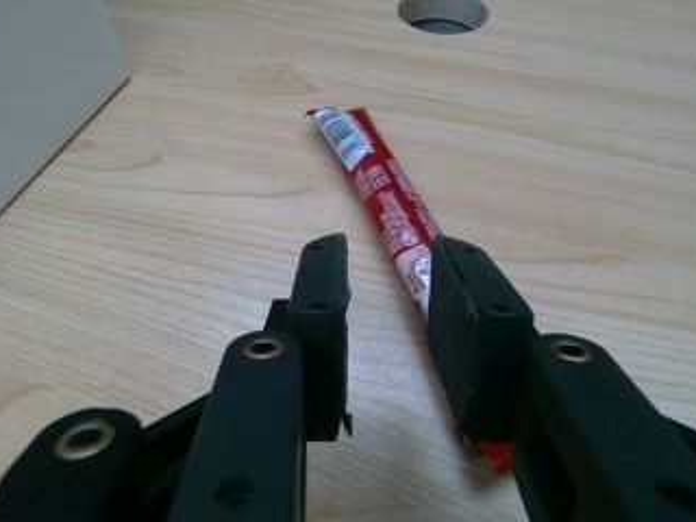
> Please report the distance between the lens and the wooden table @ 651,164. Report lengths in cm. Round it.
19
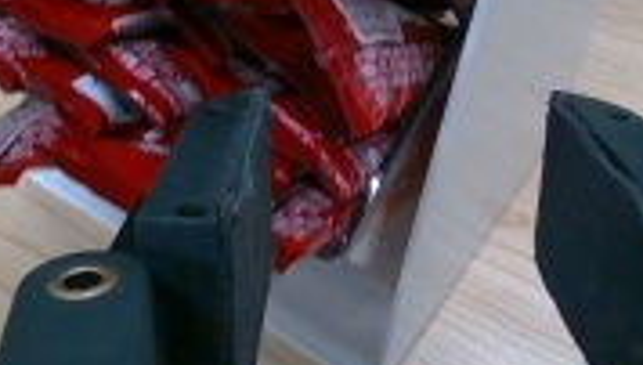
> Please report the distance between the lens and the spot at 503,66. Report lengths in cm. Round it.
17
